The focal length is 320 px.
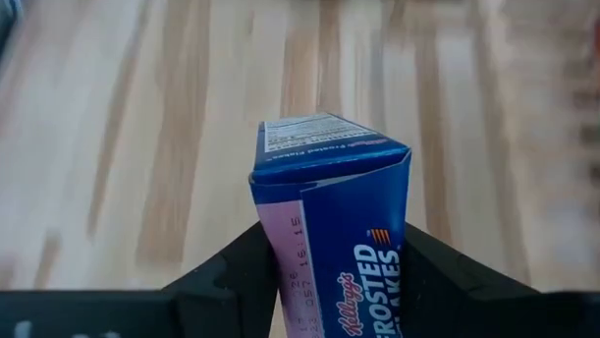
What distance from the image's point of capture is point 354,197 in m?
0.075

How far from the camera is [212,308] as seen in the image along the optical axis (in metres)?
0.047

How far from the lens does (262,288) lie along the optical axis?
78 millimetres

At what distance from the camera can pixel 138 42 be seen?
38.6cm

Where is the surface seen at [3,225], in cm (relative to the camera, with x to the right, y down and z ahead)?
(-29.0, 5.5, 30.6)

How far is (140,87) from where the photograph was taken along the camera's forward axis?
0.368 m

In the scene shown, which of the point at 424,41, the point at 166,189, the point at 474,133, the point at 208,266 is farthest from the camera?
the point at 424,41

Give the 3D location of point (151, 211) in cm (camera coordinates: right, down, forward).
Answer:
(-15.4, 4.4, 32.6)

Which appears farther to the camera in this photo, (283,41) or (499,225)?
(283,41)

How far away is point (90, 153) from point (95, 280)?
0.433ft

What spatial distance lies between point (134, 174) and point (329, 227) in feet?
1.044

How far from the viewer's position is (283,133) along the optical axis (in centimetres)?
10.4

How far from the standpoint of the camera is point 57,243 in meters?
0.307

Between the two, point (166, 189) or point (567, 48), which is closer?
point (166, 189)

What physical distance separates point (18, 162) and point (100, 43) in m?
0.163

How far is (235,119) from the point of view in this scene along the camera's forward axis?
371 mm

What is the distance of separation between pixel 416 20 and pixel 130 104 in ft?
1.286

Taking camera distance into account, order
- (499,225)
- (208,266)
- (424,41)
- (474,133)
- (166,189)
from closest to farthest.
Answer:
(208,266) → (166,189) → (499,225) → (474,133) → (424,41)

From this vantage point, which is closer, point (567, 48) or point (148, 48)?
point (148, 48)

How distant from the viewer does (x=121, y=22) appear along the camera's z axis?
1.286ft

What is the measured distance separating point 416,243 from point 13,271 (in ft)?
1.238

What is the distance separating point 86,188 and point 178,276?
13.4cm

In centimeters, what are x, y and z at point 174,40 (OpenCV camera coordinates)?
(-15.6, -15.9, 39.3)
